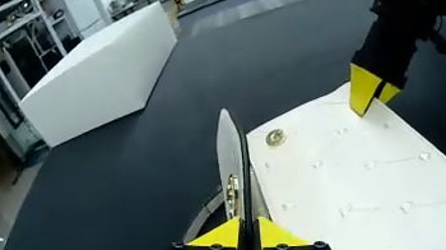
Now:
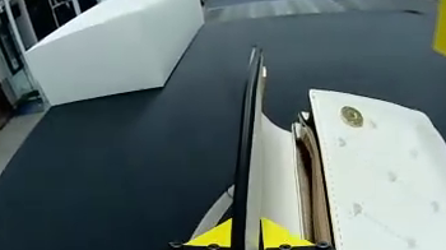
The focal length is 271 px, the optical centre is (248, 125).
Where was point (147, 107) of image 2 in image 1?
[132, 130]
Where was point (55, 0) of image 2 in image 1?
[41, 49]
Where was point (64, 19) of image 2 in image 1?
[52, 65]
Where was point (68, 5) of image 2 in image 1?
[54, 51]
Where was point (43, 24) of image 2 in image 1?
[35, 75]
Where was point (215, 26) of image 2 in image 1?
[188, 41]
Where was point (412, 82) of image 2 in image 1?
hidden
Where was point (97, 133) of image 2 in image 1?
[93, 162]
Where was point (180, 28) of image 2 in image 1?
[152, 52]
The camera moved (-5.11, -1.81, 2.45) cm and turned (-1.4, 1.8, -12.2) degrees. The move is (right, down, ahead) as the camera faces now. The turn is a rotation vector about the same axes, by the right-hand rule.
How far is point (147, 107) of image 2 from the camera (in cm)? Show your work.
In image 1: (132, 130)
Lens distortion: too large to triangulate
Depth ~ 42.8 cm
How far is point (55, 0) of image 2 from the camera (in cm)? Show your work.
In image 1: (41, 49)
Lens distortion: too large to triangulate
Depth ~ 307.3 cm
